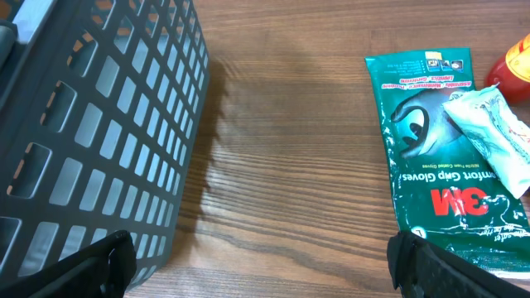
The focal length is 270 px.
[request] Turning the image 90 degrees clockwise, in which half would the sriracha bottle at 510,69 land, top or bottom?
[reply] Bottom
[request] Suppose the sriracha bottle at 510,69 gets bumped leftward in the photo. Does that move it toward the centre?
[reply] Yes
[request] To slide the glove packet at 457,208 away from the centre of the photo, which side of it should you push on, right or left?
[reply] Left
